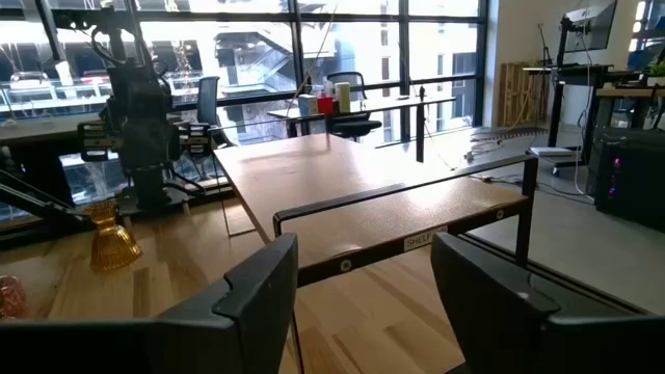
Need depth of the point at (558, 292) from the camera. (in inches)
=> about 2.6 in
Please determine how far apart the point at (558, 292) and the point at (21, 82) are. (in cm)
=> about 360.3 cm
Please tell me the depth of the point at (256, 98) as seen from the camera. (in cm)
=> about 339.3 cm
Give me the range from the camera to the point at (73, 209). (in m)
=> about 0.642 m
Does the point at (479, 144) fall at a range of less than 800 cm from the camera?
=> yes
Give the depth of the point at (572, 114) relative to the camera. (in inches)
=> about 142.4 in
